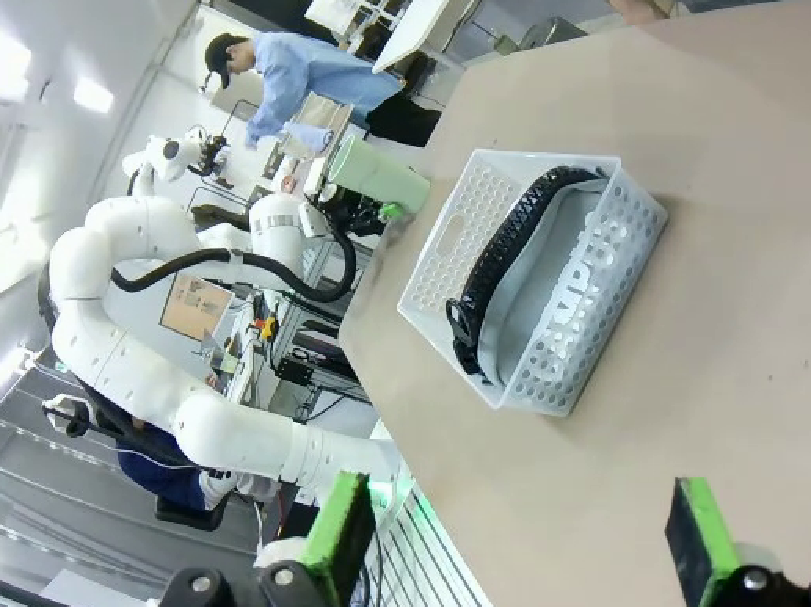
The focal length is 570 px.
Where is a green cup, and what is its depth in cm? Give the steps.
Position in the image: (361, 168)
Edges: (372, 198), (388, 156)
Apparent size = sqrt((388 - 372)^2 + (198 - 156)^2) = 45 px
Actual size: about 7.5 cm
Depth = focal length * actual size / apparent size = 570 * 7.5 / 45 = 95.0 cm
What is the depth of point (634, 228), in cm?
43.8
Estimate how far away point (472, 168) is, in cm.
65.2
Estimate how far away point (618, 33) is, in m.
0.633
